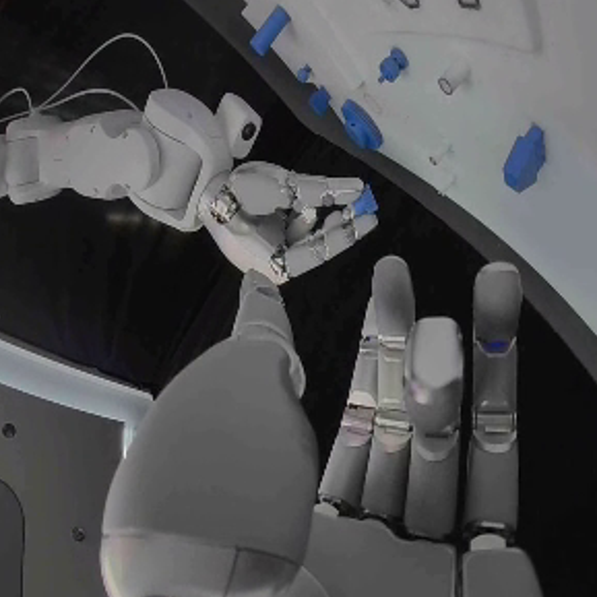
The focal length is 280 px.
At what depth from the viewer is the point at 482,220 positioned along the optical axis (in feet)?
0.73

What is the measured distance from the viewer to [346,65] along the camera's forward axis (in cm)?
22.1

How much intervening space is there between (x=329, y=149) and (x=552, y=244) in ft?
3.52

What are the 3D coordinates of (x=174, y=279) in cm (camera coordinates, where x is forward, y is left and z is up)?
(145.8, 67.2, 9.6)

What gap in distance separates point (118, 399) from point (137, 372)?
0.20 m

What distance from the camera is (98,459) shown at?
1330mm

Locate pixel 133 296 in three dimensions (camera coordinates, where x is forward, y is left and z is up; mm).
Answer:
(1431, 925, 36)

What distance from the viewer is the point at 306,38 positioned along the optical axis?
0.22 metres

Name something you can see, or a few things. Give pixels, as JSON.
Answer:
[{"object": "board", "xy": [571, 85]}]

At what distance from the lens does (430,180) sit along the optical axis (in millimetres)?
271

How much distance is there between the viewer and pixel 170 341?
5.524 ft

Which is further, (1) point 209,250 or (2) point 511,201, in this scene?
(1) point 209,250

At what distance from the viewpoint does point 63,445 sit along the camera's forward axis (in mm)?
1235

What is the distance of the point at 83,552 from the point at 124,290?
119.1 centimetres

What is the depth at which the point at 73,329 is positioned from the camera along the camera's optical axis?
141.1 centimetres

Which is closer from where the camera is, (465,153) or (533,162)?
(533,162)

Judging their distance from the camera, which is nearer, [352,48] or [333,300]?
[352,48]

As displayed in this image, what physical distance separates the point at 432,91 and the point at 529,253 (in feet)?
0.41
